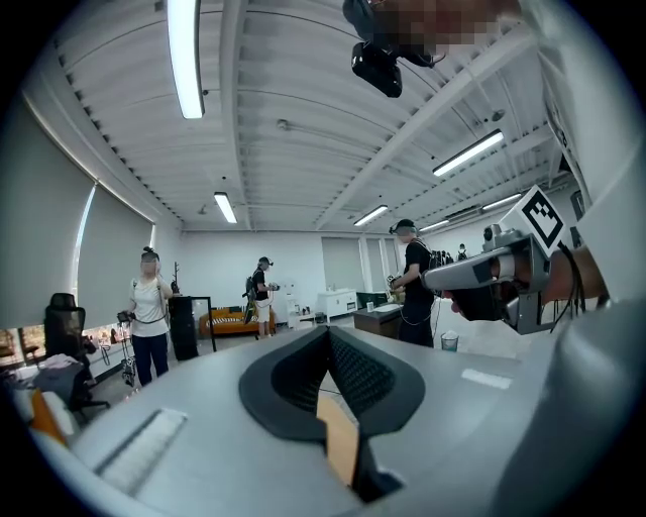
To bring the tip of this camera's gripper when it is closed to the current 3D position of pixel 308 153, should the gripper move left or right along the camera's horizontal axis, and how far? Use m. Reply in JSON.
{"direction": "left", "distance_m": 0.225}

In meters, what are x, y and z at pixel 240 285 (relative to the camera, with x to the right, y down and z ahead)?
(-2.194, 0.797, 3.656)

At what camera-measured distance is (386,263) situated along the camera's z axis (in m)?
5.297

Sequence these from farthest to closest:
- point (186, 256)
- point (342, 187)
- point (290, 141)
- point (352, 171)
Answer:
point (186, 256)
point (342, 187)
point (352, 171)
point (290, 141)

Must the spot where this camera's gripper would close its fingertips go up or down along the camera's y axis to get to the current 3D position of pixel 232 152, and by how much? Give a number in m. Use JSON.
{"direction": "up", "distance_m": 1.219}

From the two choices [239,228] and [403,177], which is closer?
[403,177]

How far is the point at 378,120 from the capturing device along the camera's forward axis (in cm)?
134.1

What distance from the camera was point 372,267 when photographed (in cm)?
516.0

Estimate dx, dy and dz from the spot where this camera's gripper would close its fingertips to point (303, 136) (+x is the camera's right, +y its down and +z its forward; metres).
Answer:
(-0.260, -1.469, 1.431)

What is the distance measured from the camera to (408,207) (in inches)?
145.99

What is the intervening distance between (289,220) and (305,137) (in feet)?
8.531

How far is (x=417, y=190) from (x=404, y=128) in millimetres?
1859

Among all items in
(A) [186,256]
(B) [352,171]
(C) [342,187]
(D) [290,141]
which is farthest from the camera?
(A) [186,256]

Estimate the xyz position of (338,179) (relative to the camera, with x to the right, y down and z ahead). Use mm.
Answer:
(245, -1308, 2454)

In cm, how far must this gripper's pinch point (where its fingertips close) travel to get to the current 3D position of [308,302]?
431.4

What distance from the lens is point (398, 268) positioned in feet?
18.342

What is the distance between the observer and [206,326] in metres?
1.912

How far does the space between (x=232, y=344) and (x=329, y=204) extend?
3.605 metres

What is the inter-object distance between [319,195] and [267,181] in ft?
3.430

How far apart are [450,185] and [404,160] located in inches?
64.85

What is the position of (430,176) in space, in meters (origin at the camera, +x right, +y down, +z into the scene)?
(2.032, -1.512, 2.374)

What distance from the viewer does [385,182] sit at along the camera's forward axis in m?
2.605

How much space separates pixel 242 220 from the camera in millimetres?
3649

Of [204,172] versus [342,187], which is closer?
[204,172]

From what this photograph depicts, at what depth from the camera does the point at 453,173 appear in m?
2.201

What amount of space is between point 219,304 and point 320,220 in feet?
11.380

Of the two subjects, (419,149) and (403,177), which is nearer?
(419,149)
